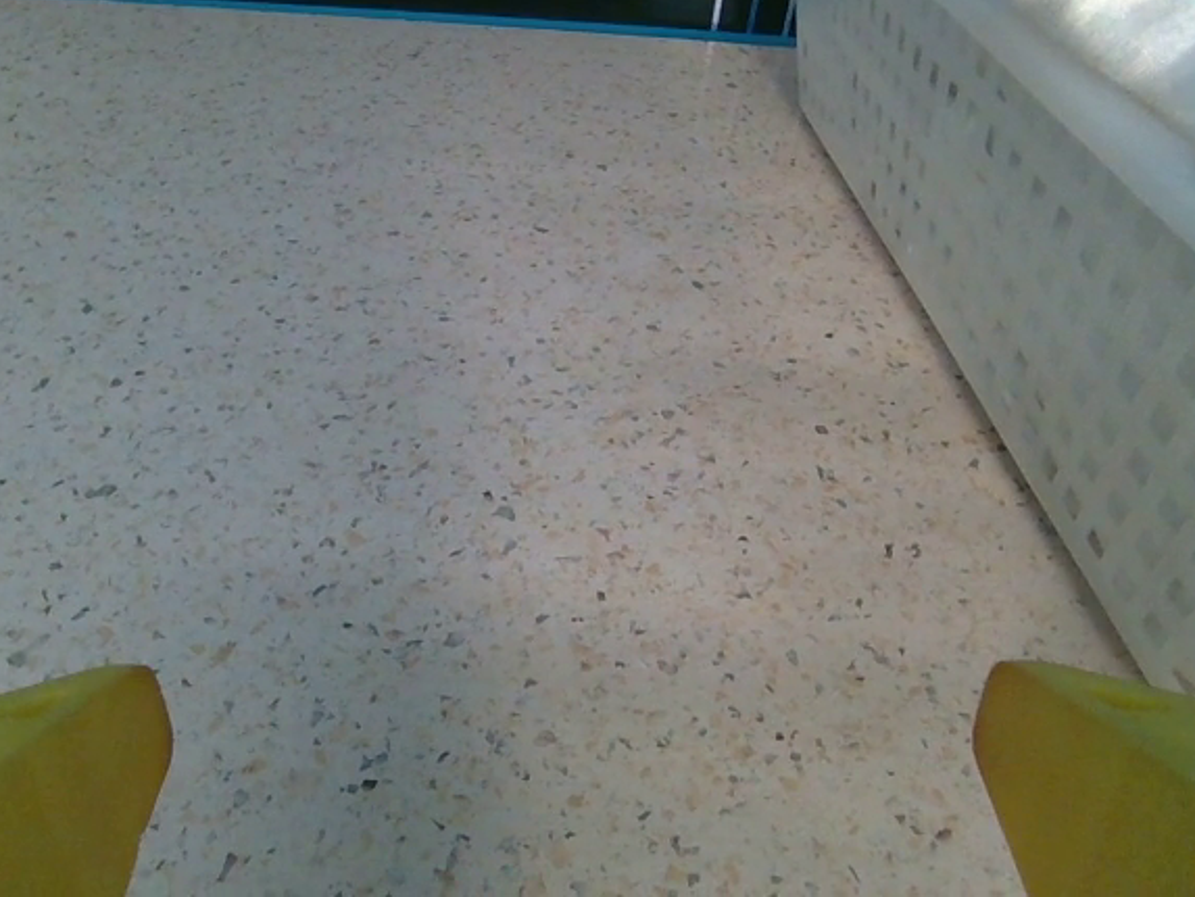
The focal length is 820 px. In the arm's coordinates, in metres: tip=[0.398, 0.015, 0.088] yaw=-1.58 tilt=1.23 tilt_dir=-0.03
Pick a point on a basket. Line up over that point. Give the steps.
Basket: at (993, 251)
Where the gripper would land: (547, 887)
Offset right in the picture ≈ 0.101 m
Offset up in the picture ≈ 0.118 m
Picture right, in the arm's axes = (cos(yaw), sin(yaw)) = (cos(-1.58), sin(-1.58)) = (-0.009, -1.000)
Picture up, in the arm's axes = (-sin(yaw), cos(yaw)) = (1.000, -0.009)
Move = offset right × picture right + offset up × picture up = 0.101 × (-0.009, -1.000) + 0.118 × (1.000, -0.009) = (0.117, -0.102) m
New position = tip + move = (0.398, 0.015) + (0.117, -0.102) = (0.515, -0.087) m
Length of the move = √(0.117² + (-0.102)²) = 0.155 m
Lined up before the move (within 0.02 m)? 0.155 ≥ 0.02, so no
